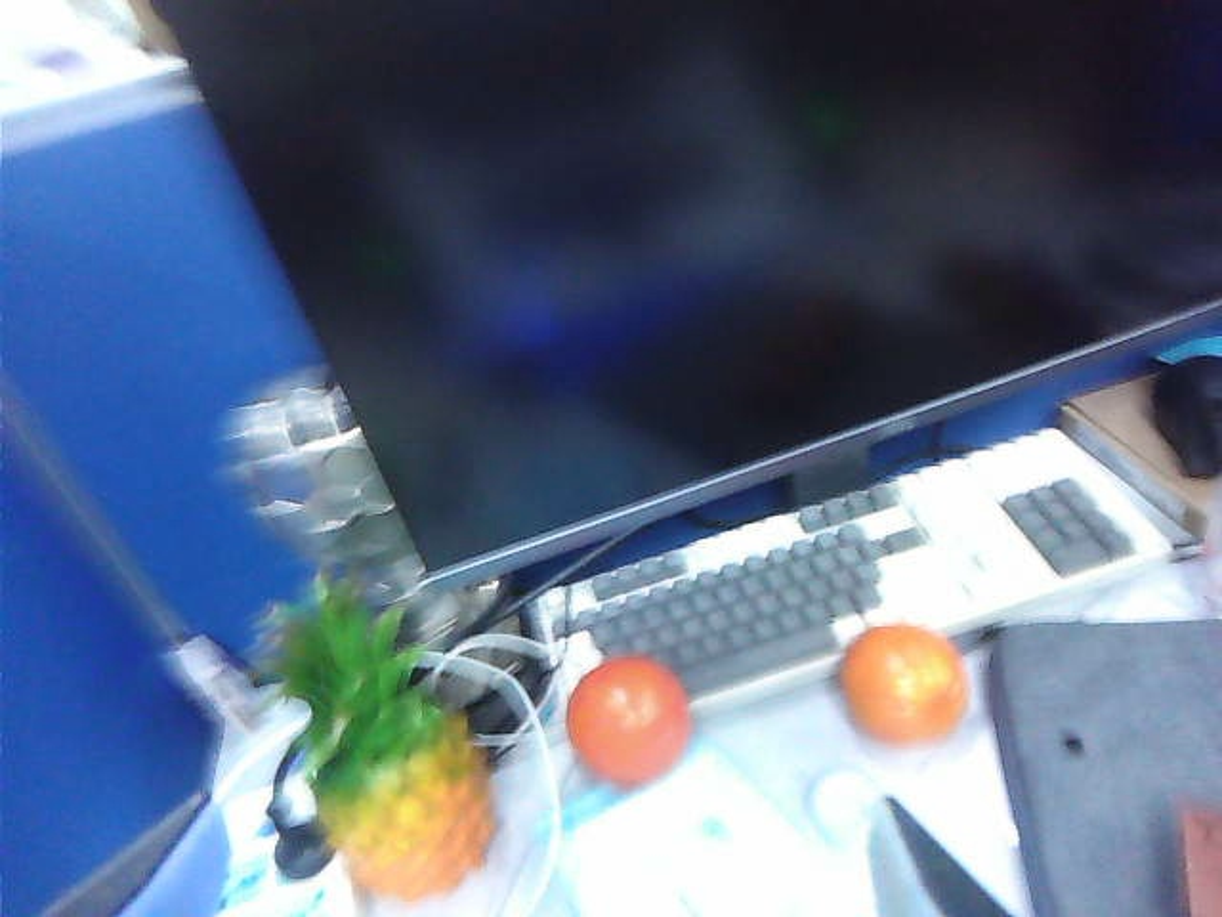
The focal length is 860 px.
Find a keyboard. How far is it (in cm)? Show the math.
Position in the image: (969, 539)
Endpoints: (560, 674), (1131, 491)
Size in the image = √((1131 − 560)² + (674 − 491)²) = 600 px
Actual size ≈ 44.7 cm
Distance = focal length × actual size ÷ size in the image = 860 × 44.7 ÷ 600 = 64.1 cm
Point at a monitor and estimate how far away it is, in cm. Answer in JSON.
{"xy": [625, 258], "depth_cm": 43.4}
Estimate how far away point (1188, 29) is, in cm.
45.2
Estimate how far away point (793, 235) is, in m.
0.455
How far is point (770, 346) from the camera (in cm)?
49.1
